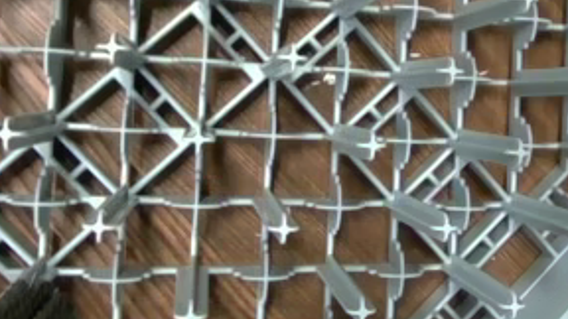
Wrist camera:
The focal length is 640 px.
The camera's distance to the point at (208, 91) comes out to 354 millimeters.
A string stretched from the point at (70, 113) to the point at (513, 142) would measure 226 millimeters.
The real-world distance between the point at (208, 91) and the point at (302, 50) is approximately 57 millimeters.
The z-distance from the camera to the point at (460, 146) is 355 millimeters.
